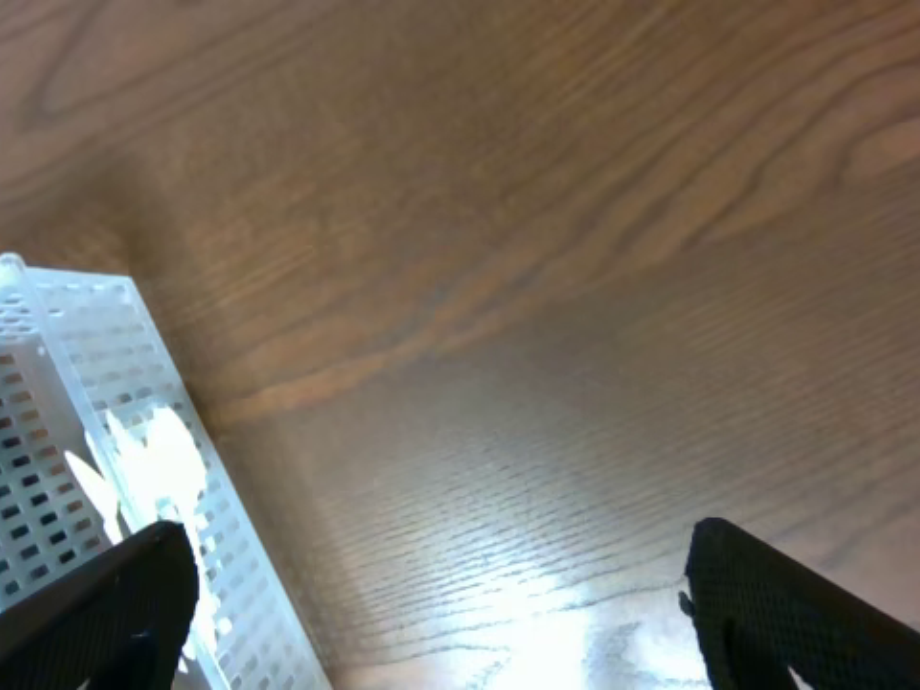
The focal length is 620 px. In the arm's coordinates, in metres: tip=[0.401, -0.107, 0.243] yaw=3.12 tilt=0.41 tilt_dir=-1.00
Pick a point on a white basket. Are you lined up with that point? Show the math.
White basket: pixel (27, 363)
Where the gripper would land: (541, 368)
Error right in the image: about -0.339 m
Error up in the image: about -0.010 m
Image right, in the arm's axes = (cos(yaw), sin(yaw)) = (cos(3.12), sin(3.12)) = (-1.000, 0.022)
Image up, in the arm's axes = (-sin(yaw), cos(yaw)) = (-0.022, -1.000)
Move = error right * image right + error up * image up = -0.339 * (-1.000, 0.022) + (-0.010) * (-0.022, -1.000) = (0.339, 0.003) m
Target = tip + move = (0.401, -0.107) + (0.339, 0.003) = (0.740, -0.104) m
Length of the move = sqrt(0.339^2 + 0.003^2) = 0.339 m
Lined up (within 0.02 m)? 0.339 >= 0.02, so no
